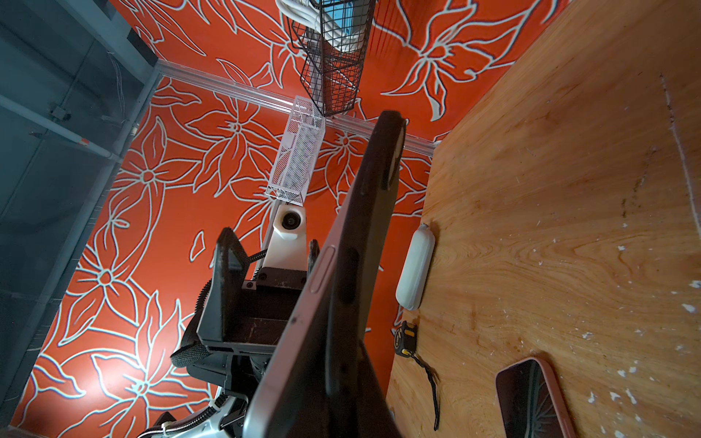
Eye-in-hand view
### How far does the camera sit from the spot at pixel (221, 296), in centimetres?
About 19.1 centimetres.

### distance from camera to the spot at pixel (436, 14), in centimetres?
About 44.1 centimetres.

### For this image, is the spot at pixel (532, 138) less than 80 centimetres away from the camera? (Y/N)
Y.

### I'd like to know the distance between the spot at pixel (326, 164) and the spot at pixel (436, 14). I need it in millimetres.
About 472 millimetres.

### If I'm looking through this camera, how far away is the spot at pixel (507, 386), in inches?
About 10.6 inches.

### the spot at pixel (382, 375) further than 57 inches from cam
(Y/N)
N.

